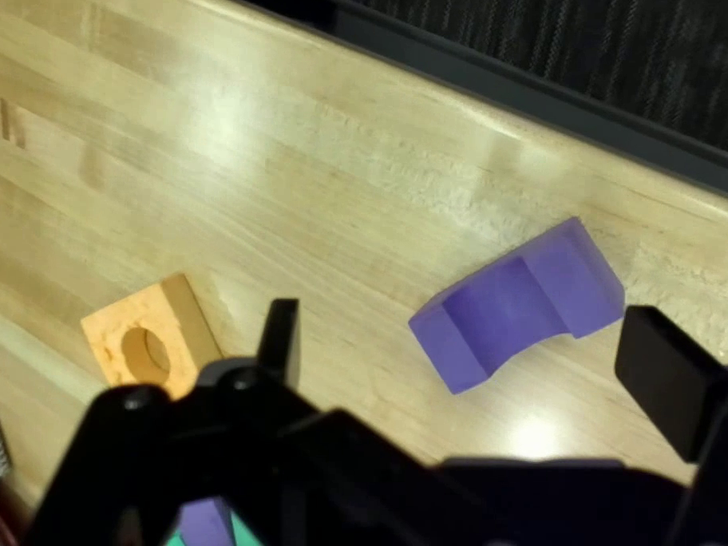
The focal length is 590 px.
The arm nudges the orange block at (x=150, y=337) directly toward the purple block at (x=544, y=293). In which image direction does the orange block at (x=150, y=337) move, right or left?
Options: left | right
right
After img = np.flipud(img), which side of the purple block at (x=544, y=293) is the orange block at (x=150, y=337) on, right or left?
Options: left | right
left
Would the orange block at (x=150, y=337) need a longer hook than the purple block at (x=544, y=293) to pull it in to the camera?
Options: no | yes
yes
